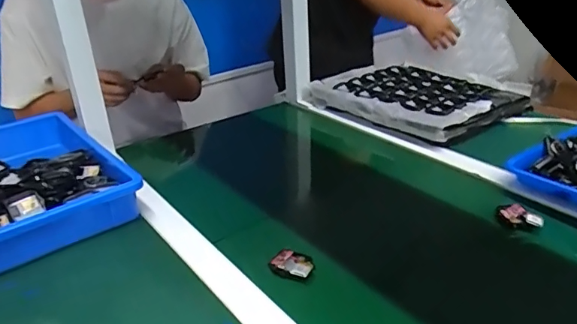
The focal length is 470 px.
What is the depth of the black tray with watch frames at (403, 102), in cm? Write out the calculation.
Opposite edges: (304, 92), (530, 105)
Actual span ≈ 47.5 cm
Span in pixels = sqrt((530 - 304)^2 + (105 - 92)^2) = 226 px
Distance from the camera = focal length * actual span / span in pixels = 470 * 47.5 / 226 = 98.8 cm
